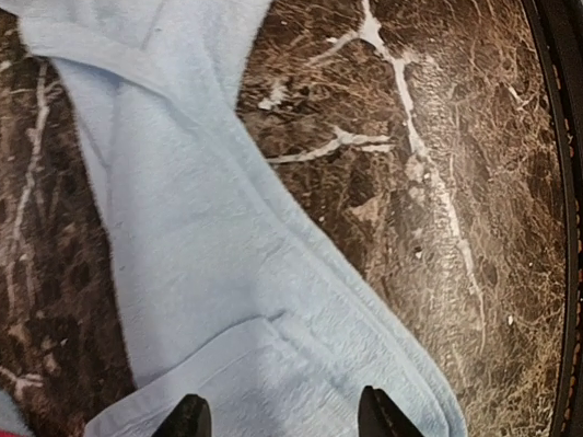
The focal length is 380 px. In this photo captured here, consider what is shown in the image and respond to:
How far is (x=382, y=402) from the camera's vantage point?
82 millimetres

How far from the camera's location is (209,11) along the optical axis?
7.55 inches

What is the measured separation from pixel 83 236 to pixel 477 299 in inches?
9.08

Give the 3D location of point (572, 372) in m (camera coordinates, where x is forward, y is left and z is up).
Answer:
(0.182, -0.182, -0.100)

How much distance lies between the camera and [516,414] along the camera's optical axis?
7.21 inches

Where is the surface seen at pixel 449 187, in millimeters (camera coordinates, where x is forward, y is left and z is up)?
(191, -85, 16)

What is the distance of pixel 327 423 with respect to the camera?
0.178 m

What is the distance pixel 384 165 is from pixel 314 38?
8.2 cm

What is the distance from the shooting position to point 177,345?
18.0cm

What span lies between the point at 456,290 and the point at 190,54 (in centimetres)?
19.6

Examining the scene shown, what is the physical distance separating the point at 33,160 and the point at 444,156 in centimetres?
25.5

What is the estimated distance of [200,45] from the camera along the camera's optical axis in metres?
0.191

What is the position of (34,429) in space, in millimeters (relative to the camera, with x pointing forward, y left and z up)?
(201, 187, -158)

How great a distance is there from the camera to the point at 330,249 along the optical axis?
191 millimetres

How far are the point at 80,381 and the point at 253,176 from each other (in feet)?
0.564

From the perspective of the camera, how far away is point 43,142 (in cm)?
20.6

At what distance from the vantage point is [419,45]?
0.635 feet

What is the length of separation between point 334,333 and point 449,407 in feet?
0.275
